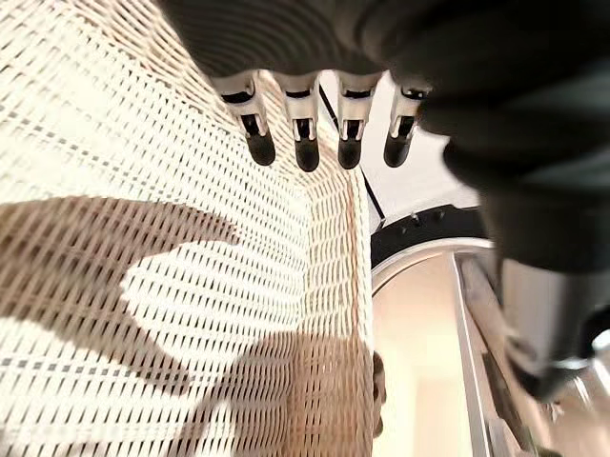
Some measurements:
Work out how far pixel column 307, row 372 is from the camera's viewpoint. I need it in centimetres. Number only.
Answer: 25.2
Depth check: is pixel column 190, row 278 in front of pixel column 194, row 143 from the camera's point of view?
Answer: yes
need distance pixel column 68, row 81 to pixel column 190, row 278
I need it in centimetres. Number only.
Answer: 13.2
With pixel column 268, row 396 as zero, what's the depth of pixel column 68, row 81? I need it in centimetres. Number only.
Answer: -5.9
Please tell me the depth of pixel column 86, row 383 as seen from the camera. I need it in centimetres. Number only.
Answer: 14.6
